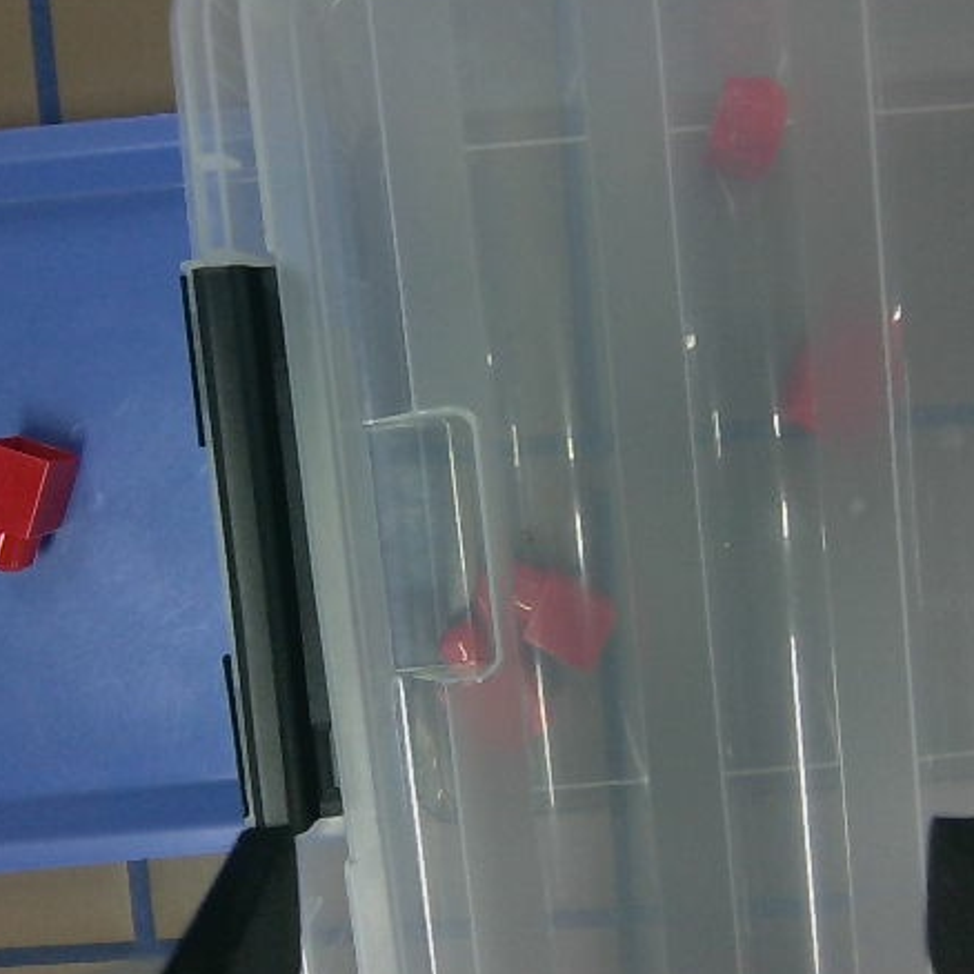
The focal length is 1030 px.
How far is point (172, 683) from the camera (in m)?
0.488
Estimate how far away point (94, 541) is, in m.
0.482
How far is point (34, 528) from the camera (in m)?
0.456
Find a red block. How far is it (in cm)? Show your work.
Pixel: (16, 501)
Edge pixels: (2, 570), (35, 439)
Apparent size = √((35 - 2)² + (570 - 439)²) = 135 px
Physical size ≈ 6.0 cm
Depth = focal length × physical size / apparent size = 1030 × 6.0 / 135 = 45.8 cm
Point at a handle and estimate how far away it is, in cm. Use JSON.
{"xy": [265, 559], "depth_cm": 31.1}
